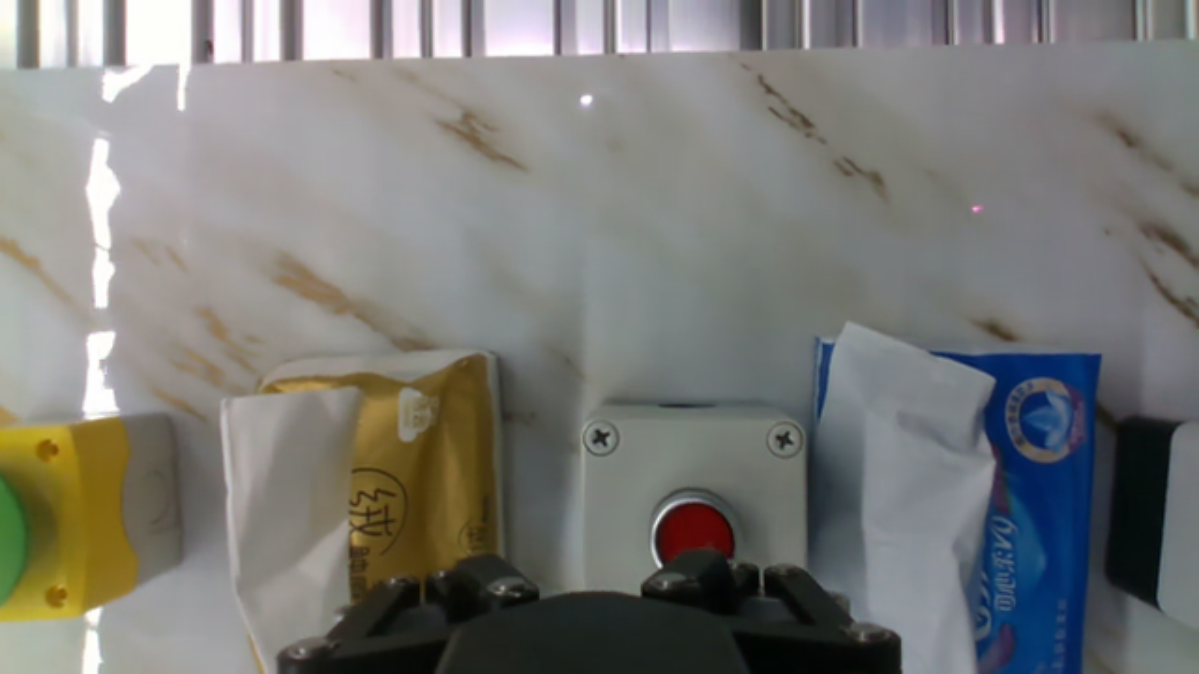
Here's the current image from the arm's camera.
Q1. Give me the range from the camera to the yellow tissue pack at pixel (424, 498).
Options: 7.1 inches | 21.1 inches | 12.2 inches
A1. 12.2 inches

